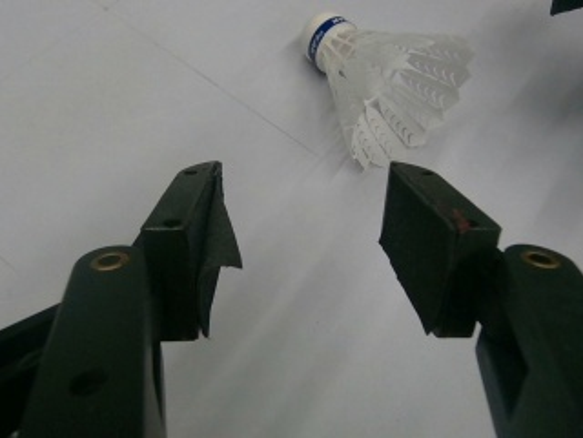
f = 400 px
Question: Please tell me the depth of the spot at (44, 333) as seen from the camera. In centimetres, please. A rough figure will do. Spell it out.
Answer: seven centimetres

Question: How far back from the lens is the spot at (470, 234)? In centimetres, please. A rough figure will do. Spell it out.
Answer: eight centimetres

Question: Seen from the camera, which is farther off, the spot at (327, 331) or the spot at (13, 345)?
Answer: the spot at (327, 331)

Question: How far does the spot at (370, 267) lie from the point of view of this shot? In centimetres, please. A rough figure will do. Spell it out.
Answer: twenty-six centimetres

